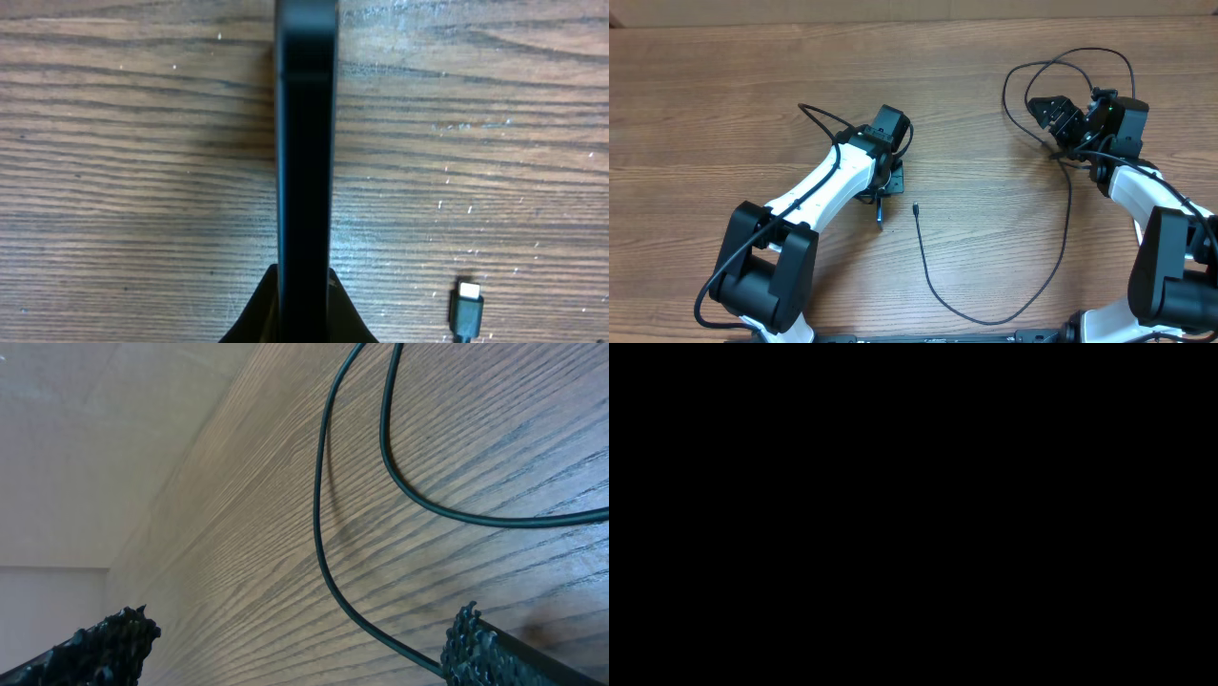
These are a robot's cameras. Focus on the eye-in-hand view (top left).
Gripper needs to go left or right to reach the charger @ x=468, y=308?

Right.

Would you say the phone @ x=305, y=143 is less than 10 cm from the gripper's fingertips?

Yes.

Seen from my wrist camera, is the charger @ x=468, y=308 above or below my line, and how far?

Down: 3.9 cm.

